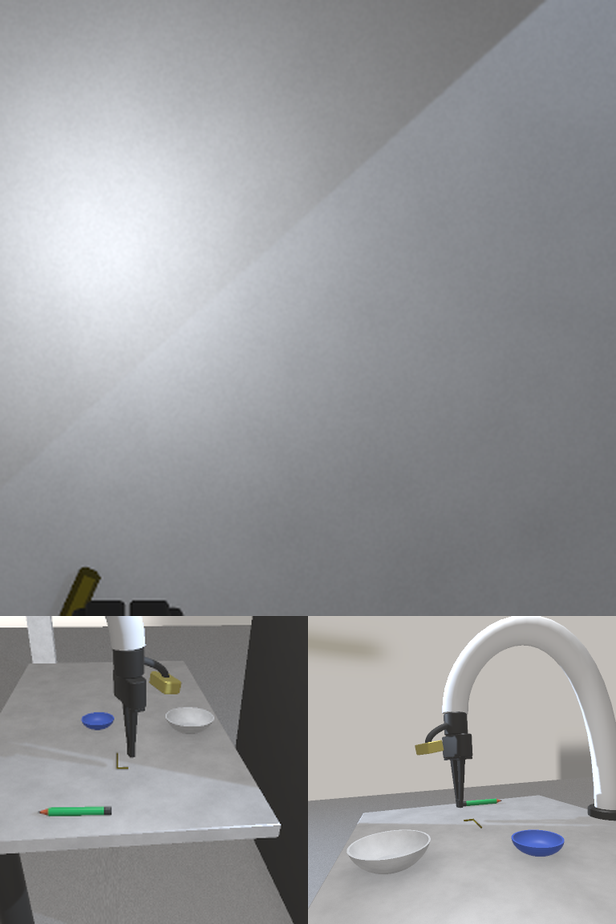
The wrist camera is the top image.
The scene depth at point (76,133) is 15.4 cm.
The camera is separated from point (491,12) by 16.4 cm.
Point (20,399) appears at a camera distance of 15.9 cm.
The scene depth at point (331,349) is 16.8 cm.
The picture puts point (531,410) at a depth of 17.7 cm.
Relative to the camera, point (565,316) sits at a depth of 17.5 cm.
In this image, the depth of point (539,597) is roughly 18.3 cm.
